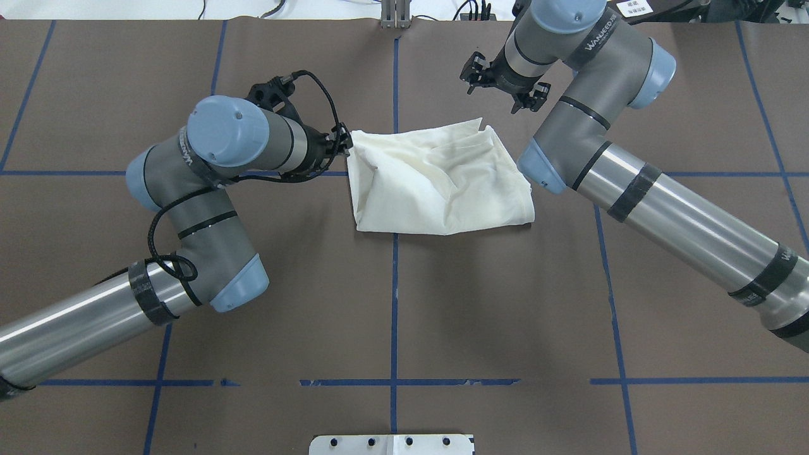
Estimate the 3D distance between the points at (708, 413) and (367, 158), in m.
0.760
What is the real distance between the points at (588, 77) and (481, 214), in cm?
33.8
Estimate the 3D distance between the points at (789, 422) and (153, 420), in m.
1.061
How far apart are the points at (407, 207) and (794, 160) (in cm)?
82.7
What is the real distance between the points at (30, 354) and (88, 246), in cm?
42.3
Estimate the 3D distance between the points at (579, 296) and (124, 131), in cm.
97.8
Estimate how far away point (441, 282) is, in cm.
82.1
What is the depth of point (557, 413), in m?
0.743
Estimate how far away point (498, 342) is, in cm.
78.7
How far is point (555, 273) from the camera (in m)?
0.828
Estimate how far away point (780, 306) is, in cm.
47.9
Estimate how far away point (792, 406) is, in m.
0.759
